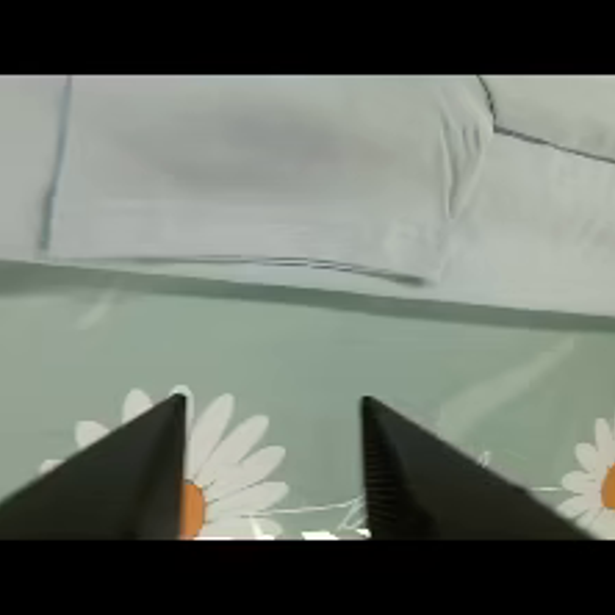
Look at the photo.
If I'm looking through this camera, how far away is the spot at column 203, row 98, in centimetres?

about 26.0 cm

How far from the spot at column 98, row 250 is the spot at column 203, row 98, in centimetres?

about 7.2 cm

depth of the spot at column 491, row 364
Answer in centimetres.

about 36.3 cm

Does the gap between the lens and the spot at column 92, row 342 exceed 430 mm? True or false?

false

